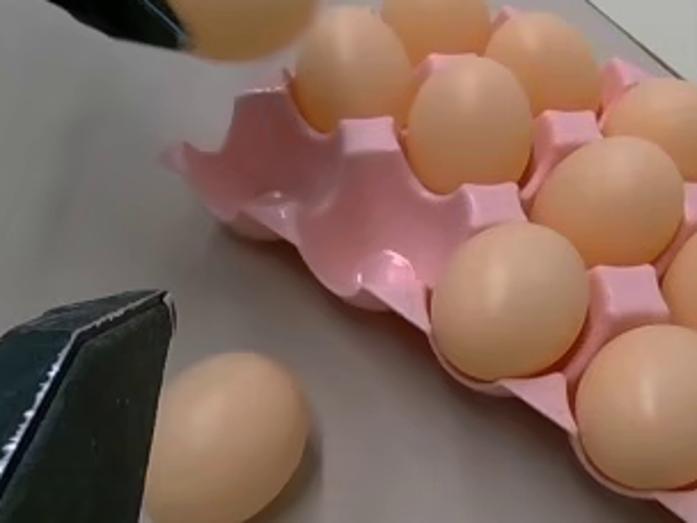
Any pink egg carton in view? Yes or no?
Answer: Yes
